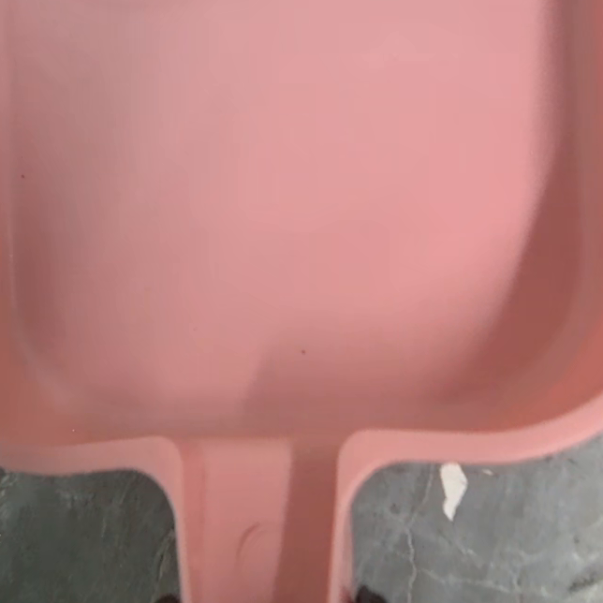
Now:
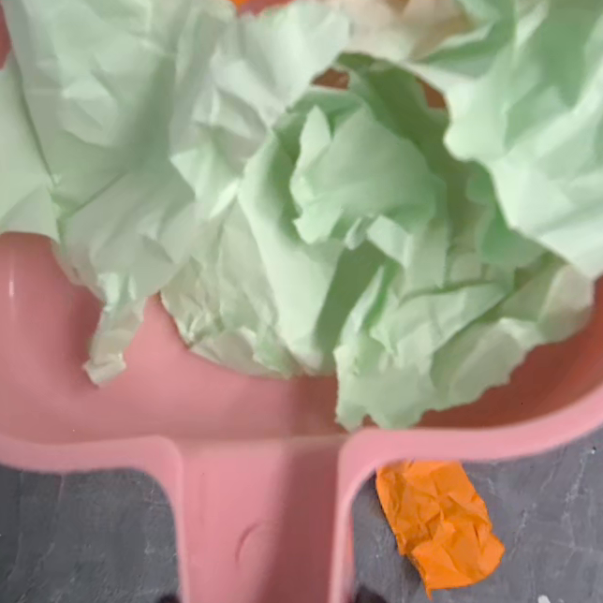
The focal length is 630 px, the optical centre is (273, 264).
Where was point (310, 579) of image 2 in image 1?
on the gripper
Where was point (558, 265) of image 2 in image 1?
moved
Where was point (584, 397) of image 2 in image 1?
moved
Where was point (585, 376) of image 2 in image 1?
moved
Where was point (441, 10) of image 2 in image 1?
out of view
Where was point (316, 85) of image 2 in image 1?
out of view
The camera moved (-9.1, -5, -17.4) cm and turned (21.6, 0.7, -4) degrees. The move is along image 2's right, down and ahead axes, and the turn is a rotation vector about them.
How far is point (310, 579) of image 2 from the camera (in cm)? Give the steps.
In image 1: it moves with the camera, so can't triangulate
Depth ≈ 8.1 cm
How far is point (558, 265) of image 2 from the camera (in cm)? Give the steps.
In image 1: it moved, so can't triangulate
Depth ≈ 9.9 cm
